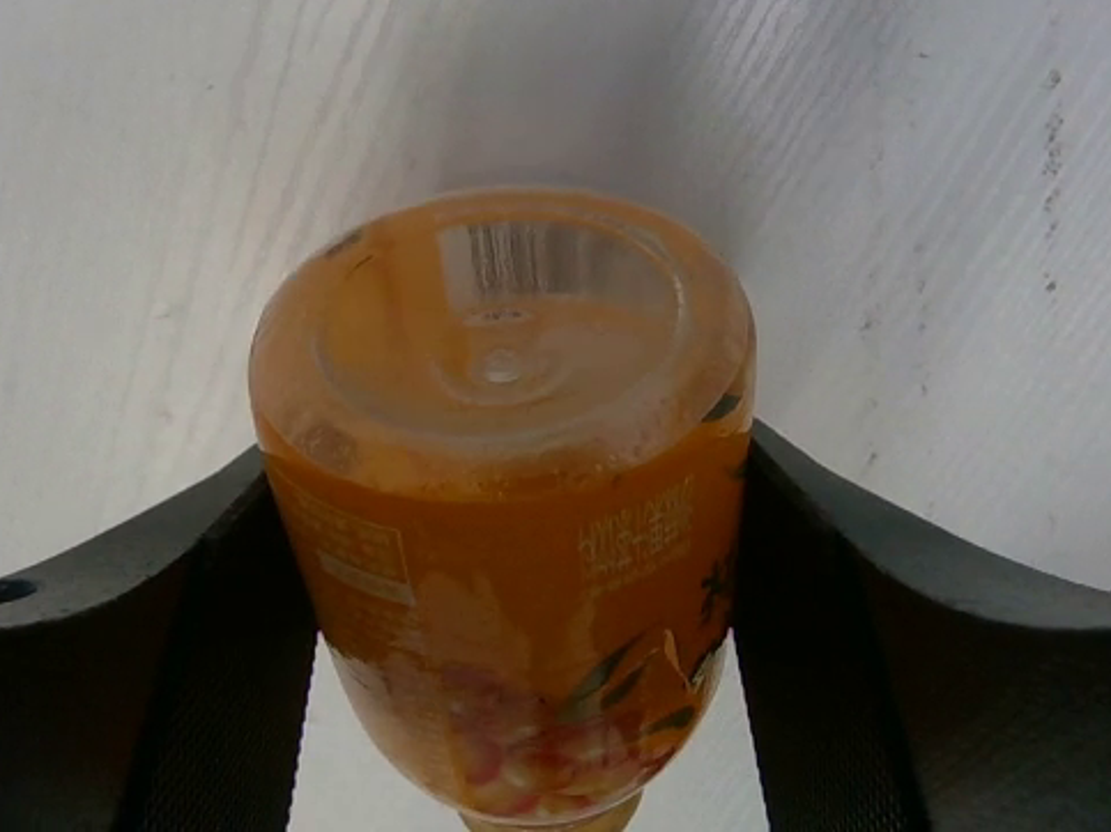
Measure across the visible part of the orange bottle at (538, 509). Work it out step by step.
Real size ≈ 5.7 cm
Edges: (279, 509), (739, 509)
Apparent size = 739 - 279 = 460 px
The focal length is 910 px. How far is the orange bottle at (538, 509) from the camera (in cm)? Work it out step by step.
Depth = focal length × real size / apparent size = 910 × 5.7 / 460 = 11.3 cm
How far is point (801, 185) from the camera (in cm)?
16.1
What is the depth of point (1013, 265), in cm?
16.8
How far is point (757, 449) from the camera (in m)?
0.125
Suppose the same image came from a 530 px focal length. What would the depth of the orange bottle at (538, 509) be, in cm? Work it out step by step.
Depth = focal length × real size / apparent size = 530 × 5.7 / 460 = 6.6 cm
